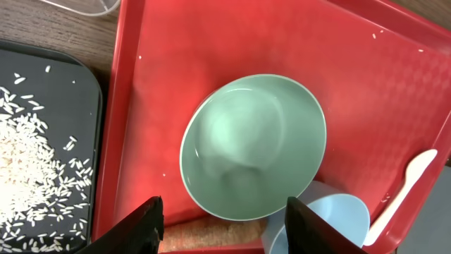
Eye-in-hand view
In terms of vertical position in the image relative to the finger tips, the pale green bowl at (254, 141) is further up.
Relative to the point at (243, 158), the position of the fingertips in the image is lower.
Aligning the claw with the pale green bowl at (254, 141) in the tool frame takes 2.8 centimeters to the right and 3.7 centimeters down.
